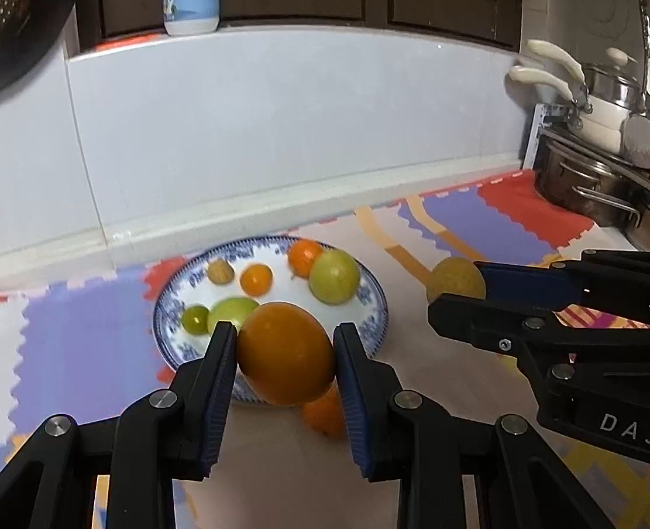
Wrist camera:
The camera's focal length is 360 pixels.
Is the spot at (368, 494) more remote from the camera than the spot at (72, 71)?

no

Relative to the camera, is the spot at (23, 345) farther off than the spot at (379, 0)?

no

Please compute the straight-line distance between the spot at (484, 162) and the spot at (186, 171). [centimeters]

around 49.9 centimetres

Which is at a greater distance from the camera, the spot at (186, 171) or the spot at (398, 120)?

the spot at (398, 120)

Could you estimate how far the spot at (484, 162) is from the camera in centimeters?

around 58.3 centimetres

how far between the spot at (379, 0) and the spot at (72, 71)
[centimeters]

around 40.5 centimetres

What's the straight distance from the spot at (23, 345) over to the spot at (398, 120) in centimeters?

around 52.7 centimetres

